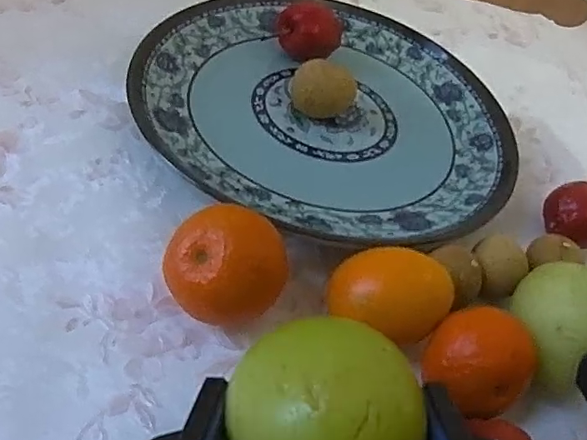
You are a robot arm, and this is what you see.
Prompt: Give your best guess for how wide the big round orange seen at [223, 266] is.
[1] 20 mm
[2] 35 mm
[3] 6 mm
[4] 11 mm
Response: 2

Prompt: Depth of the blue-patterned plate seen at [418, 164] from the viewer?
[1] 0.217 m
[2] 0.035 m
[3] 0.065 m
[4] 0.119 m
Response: 1

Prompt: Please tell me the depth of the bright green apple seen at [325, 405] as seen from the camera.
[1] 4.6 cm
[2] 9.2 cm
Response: 2

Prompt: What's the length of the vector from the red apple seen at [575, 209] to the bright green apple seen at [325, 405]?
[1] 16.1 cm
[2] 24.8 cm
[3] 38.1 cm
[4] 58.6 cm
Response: 1

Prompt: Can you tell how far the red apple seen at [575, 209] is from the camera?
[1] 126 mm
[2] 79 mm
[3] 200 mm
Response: 3

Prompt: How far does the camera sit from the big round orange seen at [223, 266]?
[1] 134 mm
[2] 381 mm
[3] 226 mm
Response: 1

